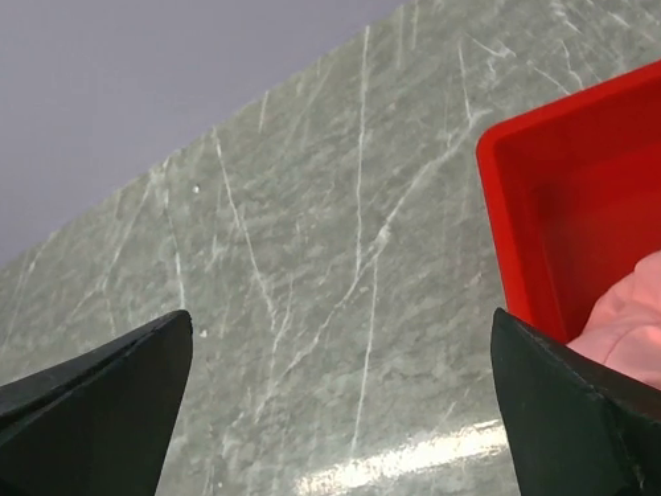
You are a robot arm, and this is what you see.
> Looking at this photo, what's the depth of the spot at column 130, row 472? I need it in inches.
Approximately 4.4 in.
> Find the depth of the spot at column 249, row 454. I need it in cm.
48.4 cm, roughly.
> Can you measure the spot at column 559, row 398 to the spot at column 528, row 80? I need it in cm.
About 43.1 cm, straight-line.
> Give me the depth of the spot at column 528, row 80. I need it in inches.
18.2 in or so.
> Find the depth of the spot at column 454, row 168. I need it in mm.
472 mm, roughly.
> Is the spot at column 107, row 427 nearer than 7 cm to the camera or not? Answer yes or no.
No
